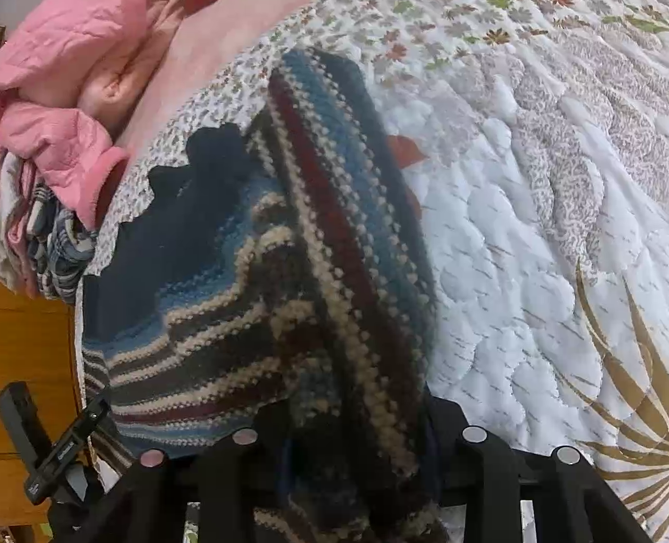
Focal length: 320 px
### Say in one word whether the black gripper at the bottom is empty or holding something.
Holding

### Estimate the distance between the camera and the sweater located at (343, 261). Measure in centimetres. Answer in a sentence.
The z-distance from the camera to the sweater located at (343, 261) is 9.5 centimetres.

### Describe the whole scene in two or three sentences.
A black gripper grasps a knit garment with blue, brown, maroon and cream stripes, lying on a white quilted cover with leaf and floral patterns. Pink garments and other fabrics are piled at the upper left. Part of an orange-brown wooden surface shows at the lower left.

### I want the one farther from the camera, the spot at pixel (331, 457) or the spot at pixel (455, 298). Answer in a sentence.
Of the spot at pixel (331, 457) and the spot at pixel (455, 298), the more distant from the viewpoint is the spot at pixel (455, 298).

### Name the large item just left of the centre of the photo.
A striped knit sweater

